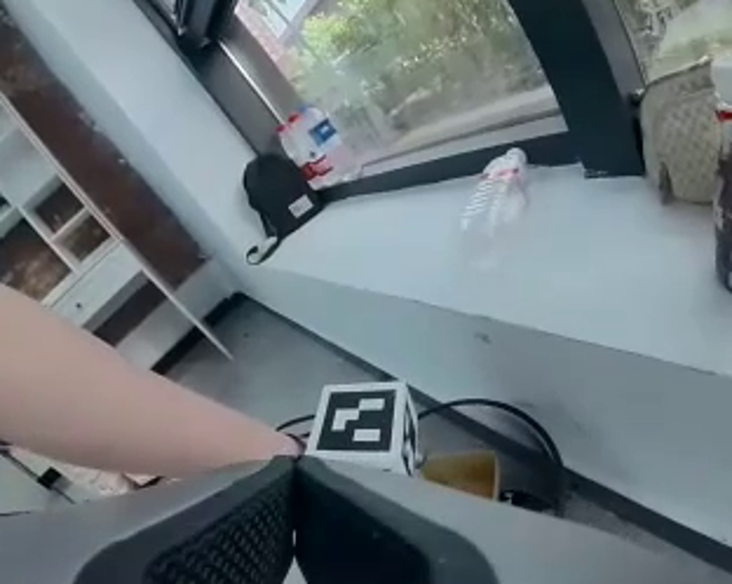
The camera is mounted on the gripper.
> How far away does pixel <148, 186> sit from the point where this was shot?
177.2 centimetres
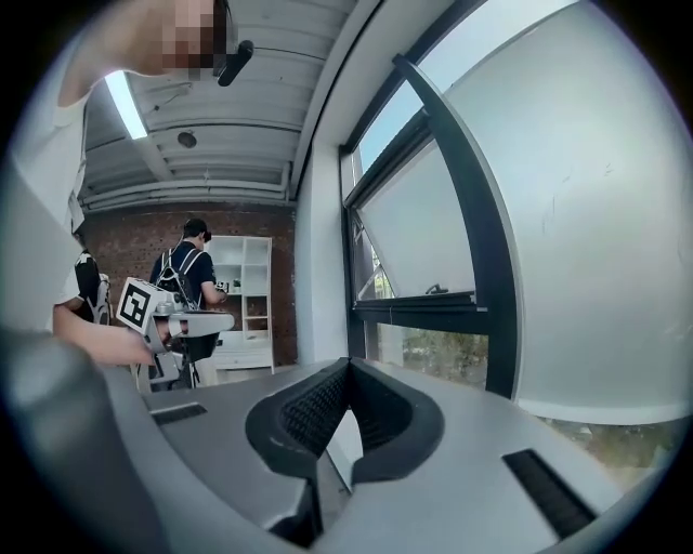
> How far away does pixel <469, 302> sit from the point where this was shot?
42.2 centimetres
